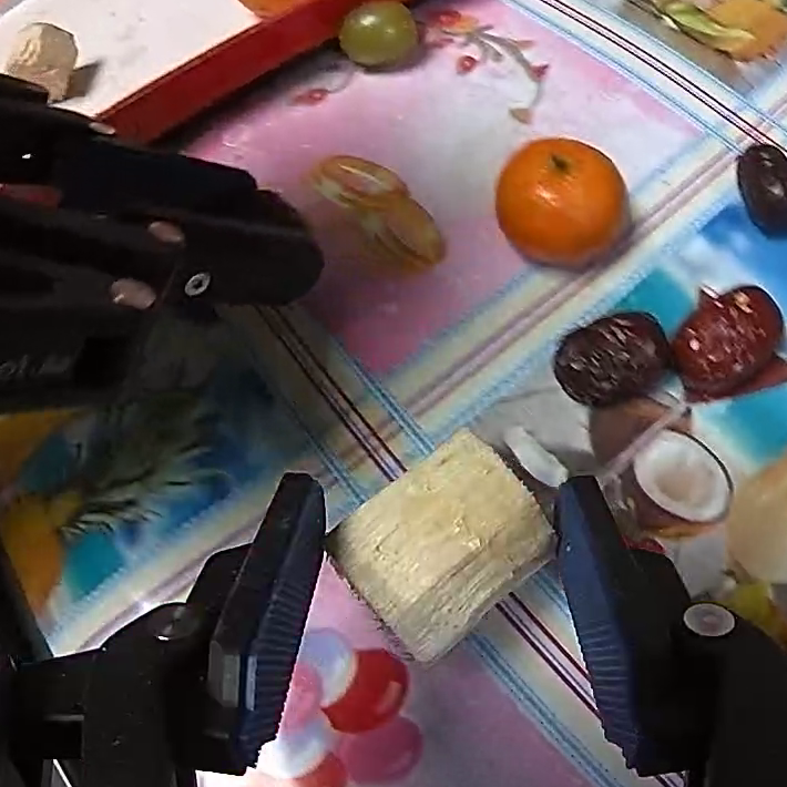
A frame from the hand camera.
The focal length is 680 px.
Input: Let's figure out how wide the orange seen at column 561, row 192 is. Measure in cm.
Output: 3.3cm
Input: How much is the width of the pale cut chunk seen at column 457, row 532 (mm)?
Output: 34mm
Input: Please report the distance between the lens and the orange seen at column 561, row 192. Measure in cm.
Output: 16.1cm
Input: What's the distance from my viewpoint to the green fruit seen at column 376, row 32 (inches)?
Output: 8.4in
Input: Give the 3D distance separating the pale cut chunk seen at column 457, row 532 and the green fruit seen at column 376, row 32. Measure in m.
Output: 0.169m
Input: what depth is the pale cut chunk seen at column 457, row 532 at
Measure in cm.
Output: 11.0cm
